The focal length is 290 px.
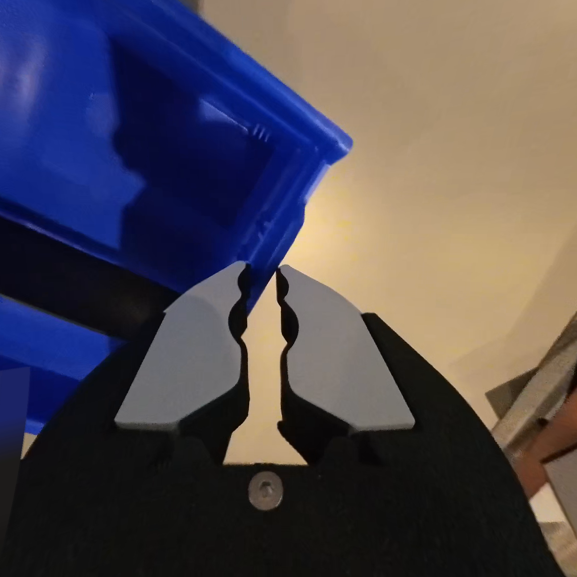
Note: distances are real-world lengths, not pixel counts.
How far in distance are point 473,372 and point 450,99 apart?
267mm

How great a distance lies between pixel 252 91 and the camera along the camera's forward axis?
12.3 cm

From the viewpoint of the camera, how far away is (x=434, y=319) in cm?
29.0

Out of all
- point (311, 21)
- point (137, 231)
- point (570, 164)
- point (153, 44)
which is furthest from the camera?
point (570, 164)

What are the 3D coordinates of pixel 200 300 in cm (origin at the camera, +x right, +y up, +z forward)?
(-3.0, -0.4, 9.7)

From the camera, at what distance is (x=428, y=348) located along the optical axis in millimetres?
306

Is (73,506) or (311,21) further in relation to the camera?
(311,21)

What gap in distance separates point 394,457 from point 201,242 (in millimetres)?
192

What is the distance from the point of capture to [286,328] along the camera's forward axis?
0.104 m

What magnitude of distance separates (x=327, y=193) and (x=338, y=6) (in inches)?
4.13

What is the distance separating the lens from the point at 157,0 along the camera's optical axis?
0.314 feet

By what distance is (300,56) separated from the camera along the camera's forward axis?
181 mm

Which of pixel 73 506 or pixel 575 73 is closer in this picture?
pixel 73 506

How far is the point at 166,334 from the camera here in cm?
8.3

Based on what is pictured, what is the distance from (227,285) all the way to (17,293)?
0.414ft

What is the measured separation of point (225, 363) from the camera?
0.247ft

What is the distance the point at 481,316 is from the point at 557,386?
0.516ft

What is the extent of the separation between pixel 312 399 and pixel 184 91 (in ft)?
0.628

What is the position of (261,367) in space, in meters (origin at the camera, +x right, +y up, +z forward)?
(-0.028, -0.080, 0.287)

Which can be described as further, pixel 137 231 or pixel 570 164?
pixel 570 164

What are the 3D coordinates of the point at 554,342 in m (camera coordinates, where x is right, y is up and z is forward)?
(0.275, -0.057, 0.327)

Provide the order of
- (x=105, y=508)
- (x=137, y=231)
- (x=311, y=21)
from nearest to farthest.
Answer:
(x=105, y=508)
(x=311, y=21)
(x=137, y=231)

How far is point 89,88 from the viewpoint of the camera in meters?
0.166
